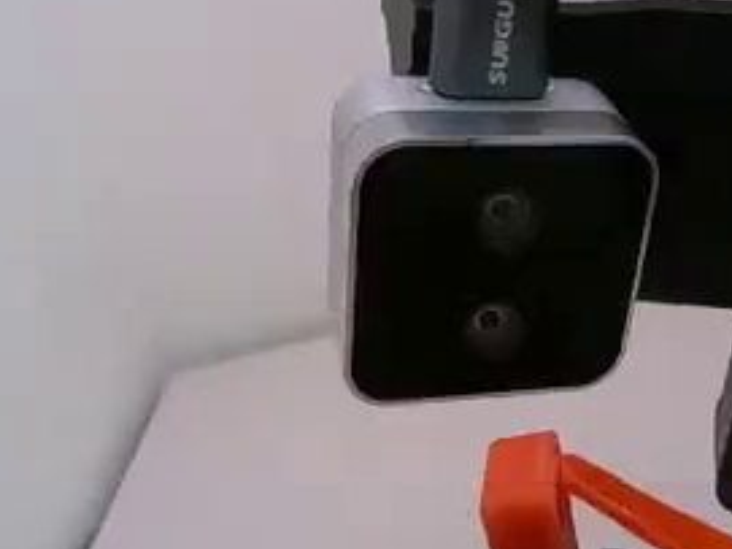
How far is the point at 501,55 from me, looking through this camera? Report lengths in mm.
About 139 mm from the camera.
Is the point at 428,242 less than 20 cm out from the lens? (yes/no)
yes
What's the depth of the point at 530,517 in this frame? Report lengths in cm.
7.1 cm.
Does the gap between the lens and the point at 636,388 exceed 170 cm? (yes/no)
no
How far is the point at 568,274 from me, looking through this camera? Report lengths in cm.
14.6 cm.
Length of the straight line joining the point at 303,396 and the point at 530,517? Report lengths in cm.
Looks like 82.6 cm.
